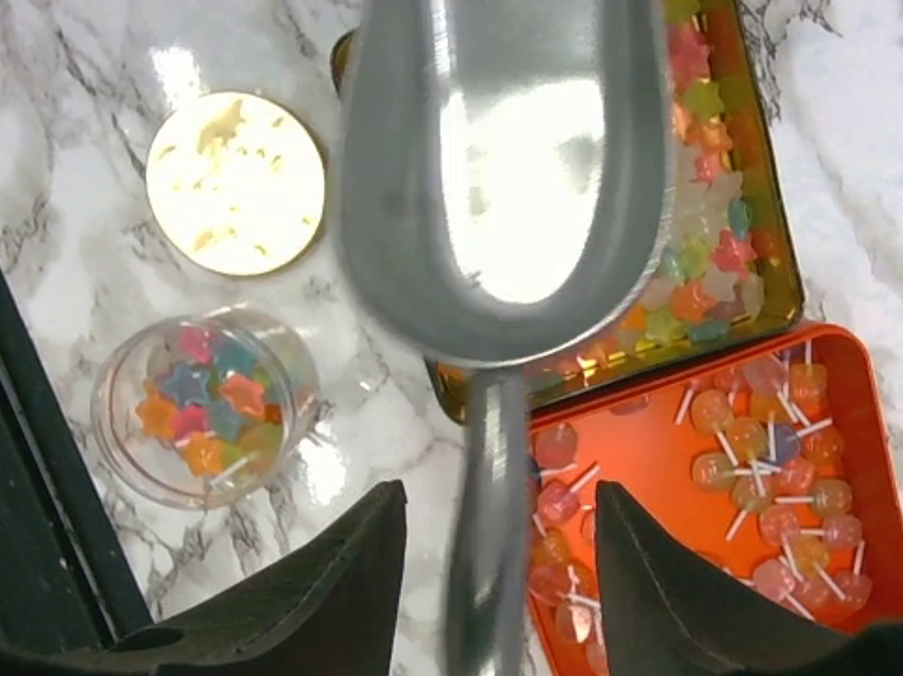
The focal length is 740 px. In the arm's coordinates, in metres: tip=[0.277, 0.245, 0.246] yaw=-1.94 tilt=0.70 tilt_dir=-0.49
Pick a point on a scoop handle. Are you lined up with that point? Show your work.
Scoop handle: pixel (489, 558)
Going straight down, the gripper lands at: (495, 478)
Error right in the image ≈ -0.002 m
Error up in the image ≈ -0.017 m
Image right, in the arm's axes = (cos(yaw), sin(yaw)) = (cos(-1.94), sin(-1.94)) = (-0.361, -0.933)
Image up, in the arm's axes = (-sin(yaw), cos(yaw)) = (0.933, -0.361)
Move = error right × image right + error up × image up = -0.002 × (-0.361, -0.933) + (-0.017) × (0.933, -0.361) = (-0.015, 0.008) m
Goal = tip + move = (0.277, 0.245) + (-0.015, 0.008) = (0.262, 0.253) m
Length of the move = √((-0.015)² + 0.008²) = 0.017 m
Lined up (within 0.02 m)? 0.017 < 0.02, so yes
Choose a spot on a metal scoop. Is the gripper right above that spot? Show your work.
Metal scoop: pixel (501, 188)
Going straight down, the gripper lands at: (495, 478)
Error right in the image ≈ 0.005 m
Error up in the image ≈ 0.067 m
Image right, in the arm's axes = (cos(yaw), sin(yaw)) = (cos(-1.94), sin(-1.94)) = (-0.361, -0.933)
Image up, in the arm's axes = (-sin(yaw), cos(yaw)) = (0.933, -0.361)
Move = error right × image right + error up × image up = 0.005 × (-0.361, -0.933) + 0.067 × (0.933, -0.361) = (0.061, -0.029) m
Goal = tip + move = (0.277, 0.245) + (0.061, -0.029) = (0.338, 0.216) m
Length of the move = √(0.061² + (-0.029)²) = 0.068 m
Lined up (within 0.02 m)? 0.068 ≥ 0.02, so no
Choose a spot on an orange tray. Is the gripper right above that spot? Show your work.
Orange tray: pixel (651, 463)
Going straight down, the gripper lands at: (495, 478)
Error right in the image ≈ 0.094 m
Error up in the image ≈ -0.056 m, ignoring height (the point only appears above the landing spot because of the viewpoint)
Image right, in the arm's axes = (cos(yaw), sin(yaw)) = (cos(-1.94), sin(-1.94)) = (-0.361, -0.933)
Image up, in the arm's axes = (-sin(yaw), cos(yaw)) = (0.933, -0.361)
Move = error right × image right + error up × image up = 0.094 × (-0.361, -0.933) + (-0.056) × (0.933, -0.361) = (-0.086, -0.067) m
Goal = tip + move = (0.277, 0.245) + (-0.086, -0.067) = (0.191, 0.178) m
Length of the move = √((-0.086)² + (-0.067)²) = 0.109 m
Lined up (within 0.02 m)? 0.109 ≥ 0.02, so no
